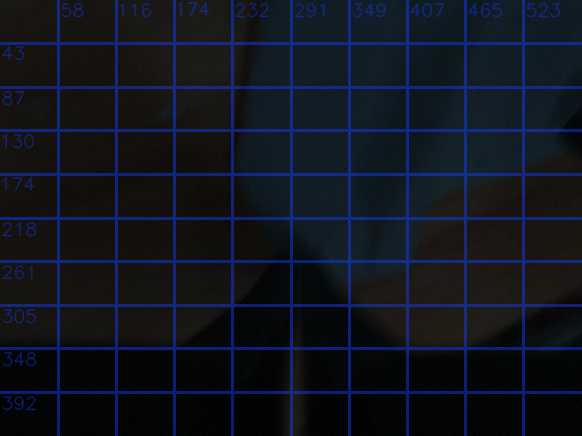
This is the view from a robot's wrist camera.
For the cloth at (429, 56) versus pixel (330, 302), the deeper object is the cloth at (429, 56).
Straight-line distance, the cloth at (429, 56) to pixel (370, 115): 22 millimetres.
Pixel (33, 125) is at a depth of 105 millimetres.
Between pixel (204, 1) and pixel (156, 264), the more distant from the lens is pixel (156, 264).
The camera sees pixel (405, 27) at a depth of 129 millimetres.
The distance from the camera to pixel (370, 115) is 137 millimetres.
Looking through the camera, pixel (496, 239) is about 192 millimetres away.
